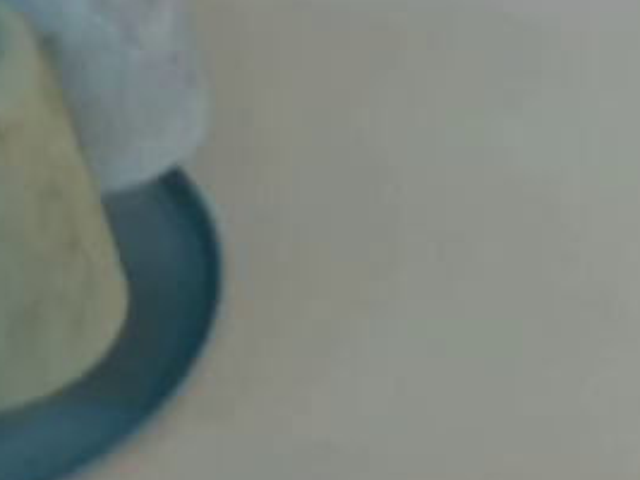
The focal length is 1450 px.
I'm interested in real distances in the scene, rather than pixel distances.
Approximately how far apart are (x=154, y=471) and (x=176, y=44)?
0.122m

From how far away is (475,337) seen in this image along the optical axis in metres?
0.455

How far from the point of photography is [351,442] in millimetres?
426

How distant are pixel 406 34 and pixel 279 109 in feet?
0.205

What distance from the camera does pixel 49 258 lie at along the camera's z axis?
35.5 centimetres

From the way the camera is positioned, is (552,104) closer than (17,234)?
No

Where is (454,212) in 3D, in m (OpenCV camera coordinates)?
(0.045, -0.009, 0.490)

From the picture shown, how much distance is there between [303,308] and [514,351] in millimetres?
68

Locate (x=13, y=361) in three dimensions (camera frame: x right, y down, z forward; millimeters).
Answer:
(-75, 30, 363)

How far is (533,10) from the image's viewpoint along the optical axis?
22.14 inches

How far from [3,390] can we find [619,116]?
0.258 metres

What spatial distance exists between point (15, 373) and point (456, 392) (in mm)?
139

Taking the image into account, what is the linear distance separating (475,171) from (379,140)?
3.6 centimetres

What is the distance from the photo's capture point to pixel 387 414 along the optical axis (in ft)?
1.421

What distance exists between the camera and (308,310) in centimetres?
45.9

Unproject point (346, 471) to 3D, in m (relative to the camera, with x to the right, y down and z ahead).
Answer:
(0.007, 0.067, 0.419)

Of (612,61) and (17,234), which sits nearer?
(17,234)

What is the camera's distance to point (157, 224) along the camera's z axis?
1.566ft

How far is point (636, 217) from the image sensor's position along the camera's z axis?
1.615 feet

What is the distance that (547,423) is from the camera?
0.433 meters
